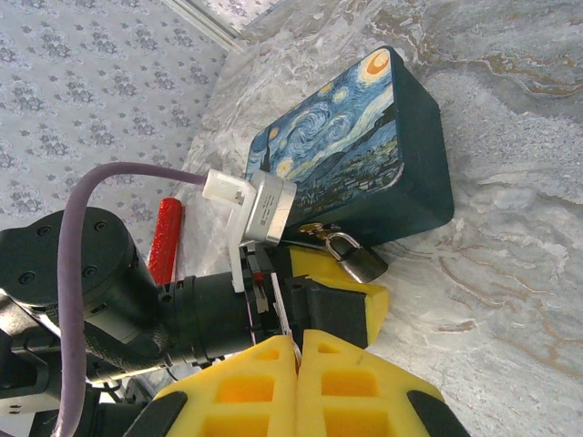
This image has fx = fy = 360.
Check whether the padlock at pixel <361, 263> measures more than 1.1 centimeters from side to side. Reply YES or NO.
YES
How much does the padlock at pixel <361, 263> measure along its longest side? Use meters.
0.049 meters
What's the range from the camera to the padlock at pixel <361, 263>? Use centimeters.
27.3 centimeters
